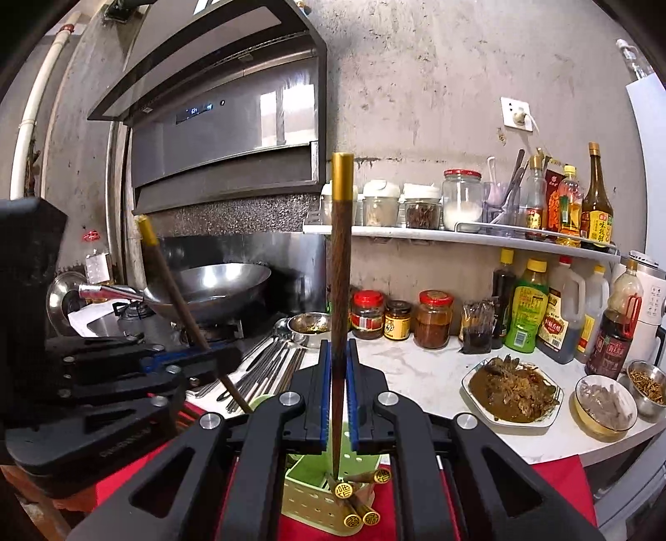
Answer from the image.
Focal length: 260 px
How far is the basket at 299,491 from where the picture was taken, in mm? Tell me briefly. 168mm from the camera.
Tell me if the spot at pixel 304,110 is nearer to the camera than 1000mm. Yes
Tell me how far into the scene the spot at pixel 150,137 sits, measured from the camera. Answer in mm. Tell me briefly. 697mm, roughly.
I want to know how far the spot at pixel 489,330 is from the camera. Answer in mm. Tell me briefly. Estimated at 542mm.
